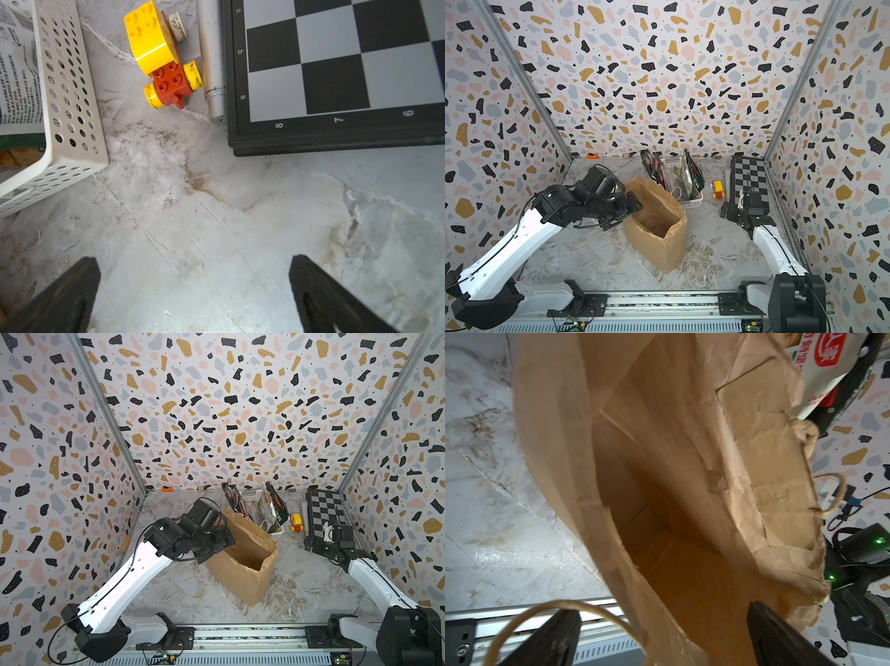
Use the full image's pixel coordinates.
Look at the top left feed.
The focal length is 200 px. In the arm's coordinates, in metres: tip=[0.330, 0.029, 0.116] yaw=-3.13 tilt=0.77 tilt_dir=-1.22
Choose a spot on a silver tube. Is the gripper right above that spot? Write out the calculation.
Silver tube: pixel (210, 48)
Spot straight below the gripper: (230, 236)
Error right in the image ≈ -0.007 m
Error up in the image ≈ 0.164 m
Image right, in the arm's axes = (cos(yaw), sin(yaw)) = (cos(-3.13), sin(-3.13)) = (-1.000, -0.012)
Image up, in the arm's axes = (-sin(yaw), cos(yaw)) = (0.012, -1.000)
Move = error right × image right + error up × image up = -0.007 × (-1.000, -0.012) + 0.164 × (0.012, -1.000) = (0.009, -0.164) m
Target = tip + move = (0.330, 0.029) + (0.009, -0.164) = (0.339, -0.135) m
Distance to move = √(0.009² + (-0.164)²) = 0.164 m
Lined up (within 0.02 m)? 0.164 ≥ 0.02, so no
